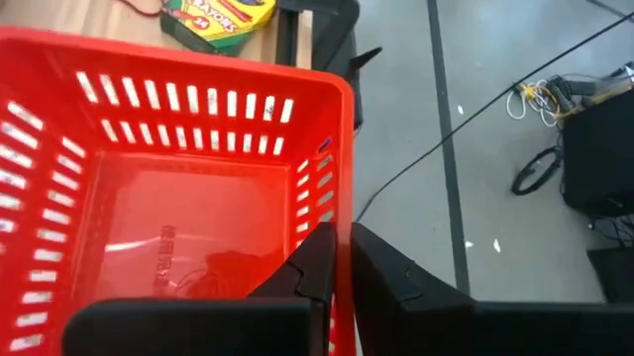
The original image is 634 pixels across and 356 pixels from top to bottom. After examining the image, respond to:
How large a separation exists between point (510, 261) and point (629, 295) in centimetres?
66.4

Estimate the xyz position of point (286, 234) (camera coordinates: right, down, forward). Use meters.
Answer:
(-0.015, 0.029, 0.175)

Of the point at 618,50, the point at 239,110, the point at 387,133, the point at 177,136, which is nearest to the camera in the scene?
the point at 239,110

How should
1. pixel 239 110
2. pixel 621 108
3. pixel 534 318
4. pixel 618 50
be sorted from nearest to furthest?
1. pixel 534 318
2. pixel 239 110
3. pixel 621 108
4. pixel 618 50

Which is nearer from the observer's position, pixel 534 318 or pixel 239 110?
pixel 534 318

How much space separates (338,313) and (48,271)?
132 millimetres

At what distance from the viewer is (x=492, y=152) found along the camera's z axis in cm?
170.1

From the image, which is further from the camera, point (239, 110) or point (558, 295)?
point (558, 295)

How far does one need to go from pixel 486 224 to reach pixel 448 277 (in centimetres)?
36.8

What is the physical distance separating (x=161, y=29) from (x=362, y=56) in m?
0.572

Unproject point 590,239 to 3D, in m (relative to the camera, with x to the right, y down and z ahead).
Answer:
(1.535, 0.323, 1.757)

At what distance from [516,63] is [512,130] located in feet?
1.793

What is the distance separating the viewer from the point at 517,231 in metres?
1.575

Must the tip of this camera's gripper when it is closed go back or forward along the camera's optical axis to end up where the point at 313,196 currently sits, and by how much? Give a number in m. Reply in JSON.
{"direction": "forward", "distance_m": 0.035}

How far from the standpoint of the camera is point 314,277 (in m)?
0.067

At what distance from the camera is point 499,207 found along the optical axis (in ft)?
5.208

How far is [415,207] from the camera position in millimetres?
1401

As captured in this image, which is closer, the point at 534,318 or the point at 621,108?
the point at 534,318

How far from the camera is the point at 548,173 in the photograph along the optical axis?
1555mm

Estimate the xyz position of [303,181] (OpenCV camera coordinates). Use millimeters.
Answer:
(-5, 0, 158)

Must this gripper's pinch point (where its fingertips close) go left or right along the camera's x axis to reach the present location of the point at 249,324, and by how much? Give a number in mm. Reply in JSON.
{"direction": "left", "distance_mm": 17}

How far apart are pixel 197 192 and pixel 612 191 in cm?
209.0

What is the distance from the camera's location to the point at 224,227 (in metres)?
0.171

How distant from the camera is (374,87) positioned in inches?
61.00

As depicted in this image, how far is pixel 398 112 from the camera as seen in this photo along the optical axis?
155.2 centimetres

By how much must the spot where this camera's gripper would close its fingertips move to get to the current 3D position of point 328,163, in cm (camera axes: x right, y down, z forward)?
(-0.5, -2.6, 1.9)

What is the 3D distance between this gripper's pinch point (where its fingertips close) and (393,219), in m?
1.283
